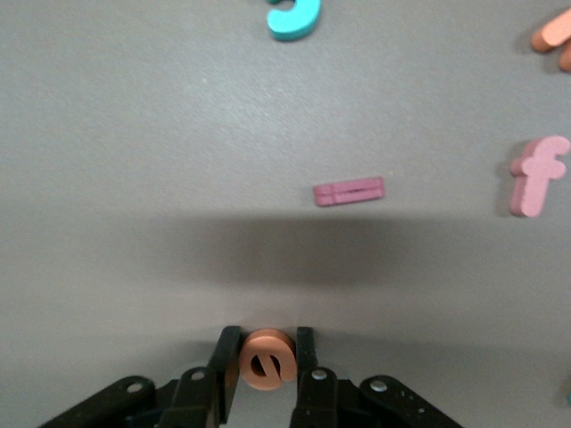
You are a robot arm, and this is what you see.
**How far apart, point to point, are the spot at pixel (x=172, y=104) and the spot at pixel (x=431, y=130)? Answer in meters.**
0.108 metres.

**Tell me the distance from the viewpoint to the spot at pixel (x=172, y=104). Answer in meters.**
0.143 metres.

**Need to know the nearer one: the spot at pixel (x=200, y=372) or the spot at pixel (x=431, y=130).**
The spot at pixel (x=200, y=372).

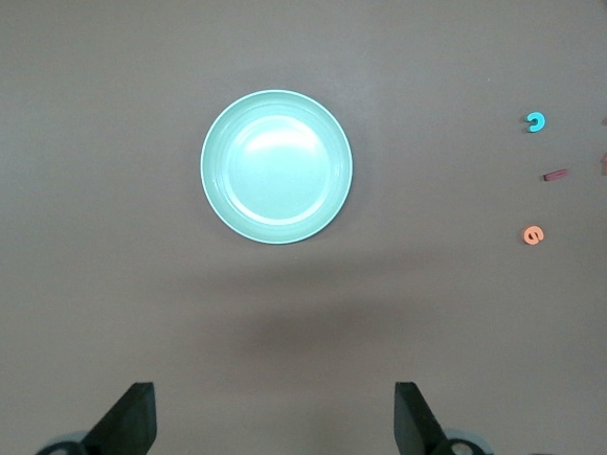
**How far apart, point to point, are the spot at pixel (x=284, y=190) and the spot at pixel (x=346, y=236)? Answer in meters.**
0.107 metres.

**Tell me the distance from the viewpoint to the spot at pixel (x=346, y=236). Answer in meters.**
0.560 metres.

